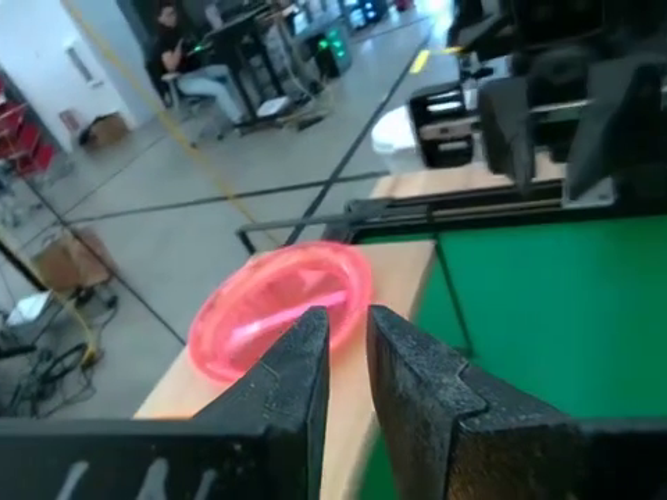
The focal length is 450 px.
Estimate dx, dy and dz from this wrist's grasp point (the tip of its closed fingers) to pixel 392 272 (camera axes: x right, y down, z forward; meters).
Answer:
(0.043, -0.002, 0.256)

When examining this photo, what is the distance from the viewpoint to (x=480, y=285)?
0.528 metres

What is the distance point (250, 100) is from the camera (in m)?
4.126

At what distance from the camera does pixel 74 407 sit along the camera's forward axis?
199.8cm

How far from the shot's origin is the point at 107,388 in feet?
6.635

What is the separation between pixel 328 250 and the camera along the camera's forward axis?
38.8 centimetres

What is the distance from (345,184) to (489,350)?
7.784ft

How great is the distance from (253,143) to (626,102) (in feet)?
12.887

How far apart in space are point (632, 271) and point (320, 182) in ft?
8.184

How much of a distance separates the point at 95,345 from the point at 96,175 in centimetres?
338.4

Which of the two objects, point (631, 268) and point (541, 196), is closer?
point (631, 268)

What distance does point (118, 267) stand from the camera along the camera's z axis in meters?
3.005

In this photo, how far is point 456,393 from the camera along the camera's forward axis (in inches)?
2.58

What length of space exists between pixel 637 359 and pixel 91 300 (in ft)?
9.761

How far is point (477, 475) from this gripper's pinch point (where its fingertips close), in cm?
5.8

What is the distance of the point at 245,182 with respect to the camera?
3345 mm

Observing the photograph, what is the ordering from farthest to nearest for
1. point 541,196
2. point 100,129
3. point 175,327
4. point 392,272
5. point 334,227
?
point 100,129
point 175,327
point 334,227
point 541,196
point 392,272

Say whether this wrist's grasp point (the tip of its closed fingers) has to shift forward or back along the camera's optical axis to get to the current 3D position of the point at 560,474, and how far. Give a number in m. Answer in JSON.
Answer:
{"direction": "back", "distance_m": 0.071}

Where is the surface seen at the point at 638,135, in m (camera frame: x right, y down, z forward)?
(0.159, -0.060, 0.243)

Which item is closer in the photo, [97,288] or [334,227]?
[334,227]

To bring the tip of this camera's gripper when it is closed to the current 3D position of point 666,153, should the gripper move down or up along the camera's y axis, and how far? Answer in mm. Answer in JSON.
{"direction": "up", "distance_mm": 71}

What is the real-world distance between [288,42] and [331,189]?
1999 millimetres

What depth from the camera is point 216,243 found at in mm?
2756

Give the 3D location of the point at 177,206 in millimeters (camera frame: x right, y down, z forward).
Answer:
(-1241, -347, 3494)

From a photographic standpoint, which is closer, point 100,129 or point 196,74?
point 196,74

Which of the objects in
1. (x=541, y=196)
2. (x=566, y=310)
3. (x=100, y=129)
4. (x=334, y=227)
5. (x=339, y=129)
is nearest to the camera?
(x=566, y=310)

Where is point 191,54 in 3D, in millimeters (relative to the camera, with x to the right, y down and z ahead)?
(-1244, -1699, 3842)
